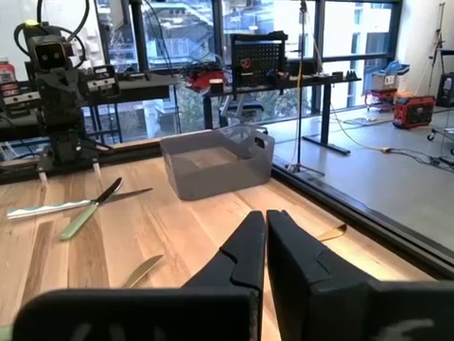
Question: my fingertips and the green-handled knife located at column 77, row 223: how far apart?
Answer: 0.448 m

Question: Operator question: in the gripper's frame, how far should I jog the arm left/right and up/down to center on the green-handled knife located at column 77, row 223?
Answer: 0.257 m to the left, 0.185 m down

